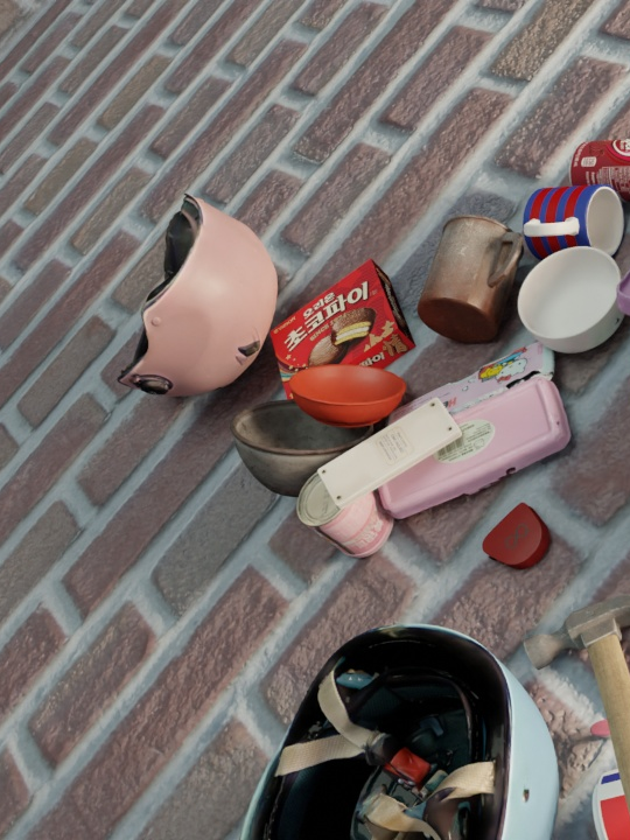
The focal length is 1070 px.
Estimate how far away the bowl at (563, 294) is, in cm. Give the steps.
Edges: (571, 247), (571, 354)
Real size: about 10.4 cm
Size in pixels = 354 - 247 = 107 px
Distance from the camera = focal length * real size / size in pixels = 1070 * 10.4 / 107 = 104.0 cm
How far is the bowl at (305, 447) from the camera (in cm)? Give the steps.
Edges: (285, 496), (370, 426)
Real size: about 11.4 cm
Size in pixels = sqrt((370 - 285)^2 + (496 - 426)^2) = 110 px
Distance from the camera = focal length * real size / size in pixels = 1070 * 11.4 / 110 = 110.9 cm
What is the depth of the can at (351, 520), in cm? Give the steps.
Edges: (304, 484), (386, 541)
Real size: about 9.8 cm
Size in pixels = sqrt((386 - 304)^2 + (541 - 484)^2) = 100 px
Distance from the camera = focal length * real size / size in pixels = 1070 * 9.8 / 100 = 104.9 cm
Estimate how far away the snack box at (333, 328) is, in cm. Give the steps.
Edges: (273, 352), (399, 303)
Real size: about 15.5 cm
Size in pixels = sqrt((399 - 273)^2 + (352 - 303)^2) = 135 px
Distance from the camera = focal length * real size / size in pixels = 1070 * 15.5 / 135 = 122.9 cm
